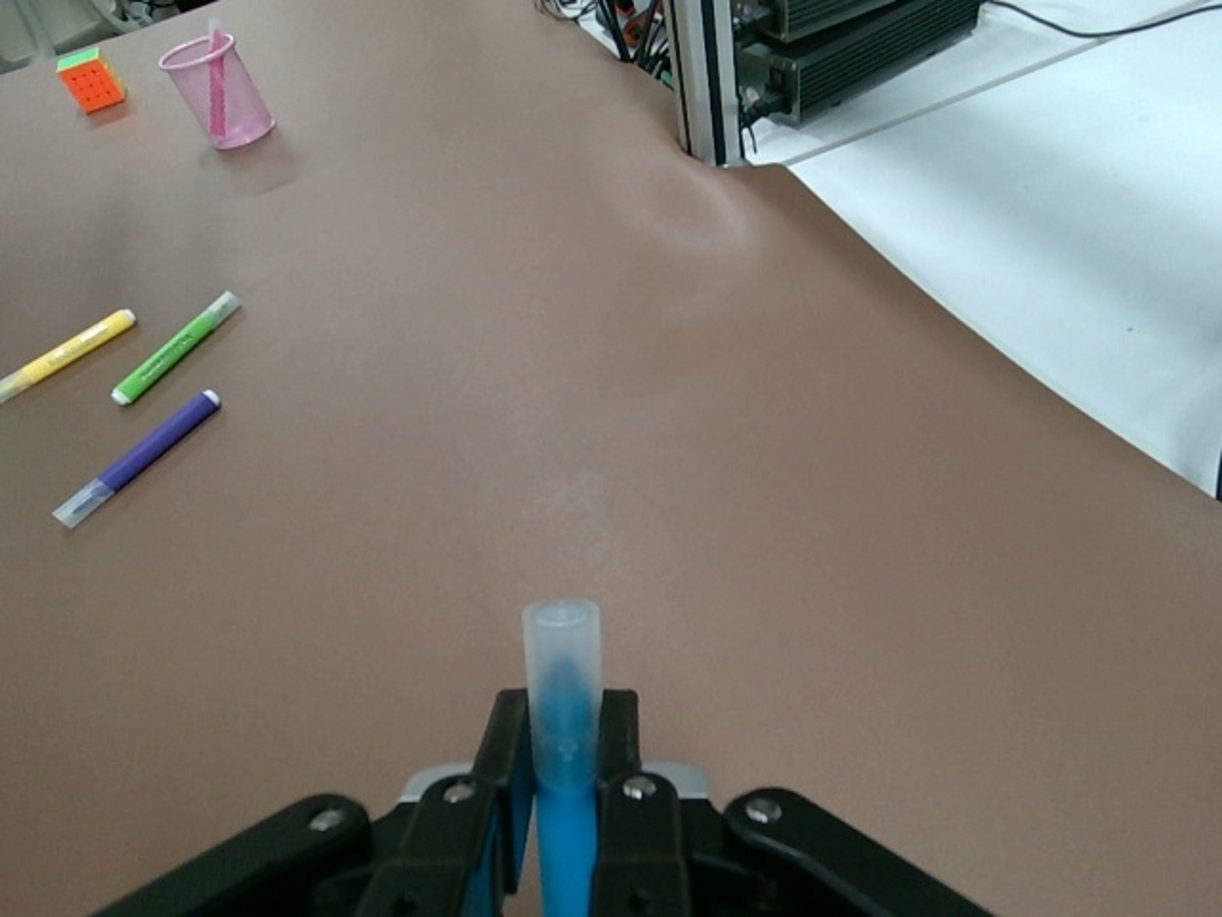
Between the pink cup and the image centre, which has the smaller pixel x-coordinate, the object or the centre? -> the object
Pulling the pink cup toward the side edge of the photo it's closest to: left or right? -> left
